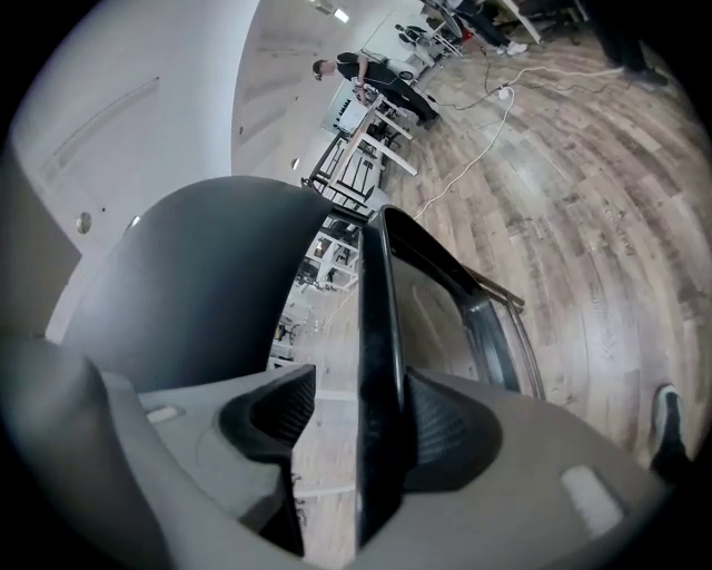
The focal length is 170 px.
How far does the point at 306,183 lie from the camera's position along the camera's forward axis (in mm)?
1967

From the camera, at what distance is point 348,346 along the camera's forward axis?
1741 millimetres

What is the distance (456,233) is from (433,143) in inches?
55.93

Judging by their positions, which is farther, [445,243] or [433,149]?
[433,149]

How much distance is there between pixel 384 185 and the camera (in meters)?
2.368

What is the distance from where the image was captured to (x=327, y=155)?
89.36 inches

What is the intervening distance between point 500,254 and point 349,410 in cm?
173.4

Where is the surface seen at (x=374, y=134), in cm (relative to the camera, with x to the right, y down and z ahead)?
(31.8, -265.8, 234.7)

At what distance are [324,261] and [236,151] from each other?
2.152 meters

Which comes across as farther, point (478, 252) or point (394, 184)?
point (394, 184)

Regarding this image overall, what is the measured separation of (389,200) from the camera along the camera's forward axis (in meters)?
1.992

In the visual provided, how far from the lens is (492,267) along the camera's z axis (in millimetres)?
685

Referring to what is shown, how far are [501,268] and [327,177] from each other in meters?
2.378

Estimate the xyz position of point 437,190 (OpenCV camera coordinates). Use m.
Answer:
(0.688, -0.790, 1.218)

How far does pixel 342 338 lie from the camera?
194.3cm

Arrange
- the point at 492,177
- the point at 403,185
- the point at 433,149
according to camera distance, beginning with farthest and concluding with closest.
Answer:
the point at 403,185, the point at 433,149, the point at 492,177

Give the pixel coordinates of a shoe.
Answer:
(668, 419)

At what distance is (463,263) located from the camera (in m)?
0.844
